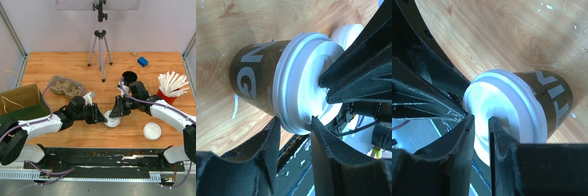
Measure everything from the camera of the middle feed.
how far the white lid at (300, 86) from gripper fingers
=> I estimate 1.5 inches.
